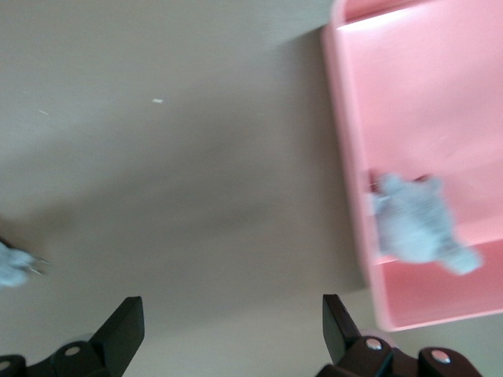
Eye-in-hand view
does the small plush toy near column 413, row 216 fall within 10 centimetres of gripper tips no
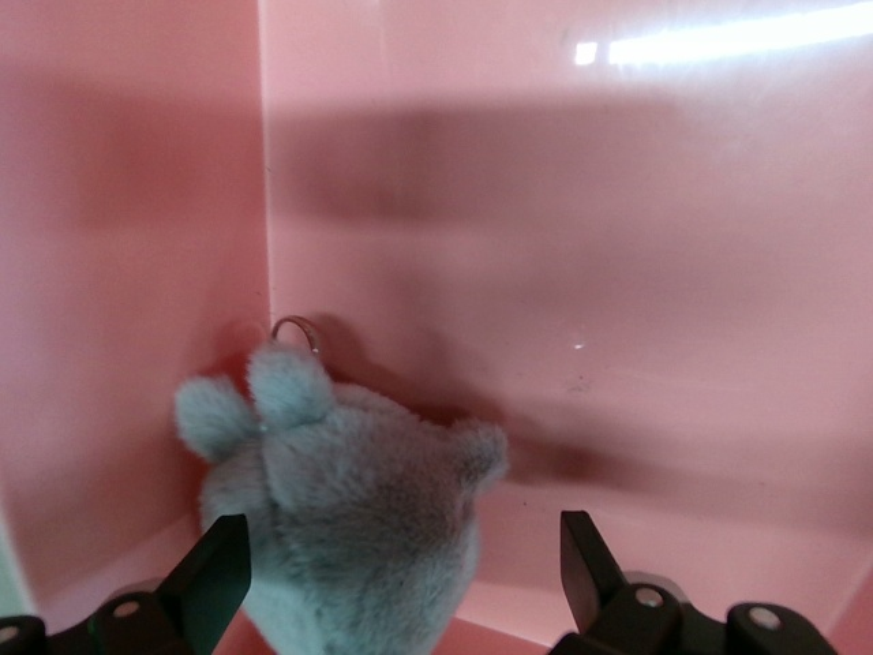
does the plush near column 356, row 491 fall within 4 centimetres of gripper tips yes
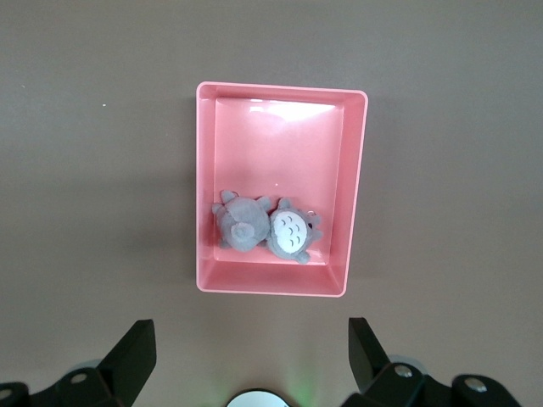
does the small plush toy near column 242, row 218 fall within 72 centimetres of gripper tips yes
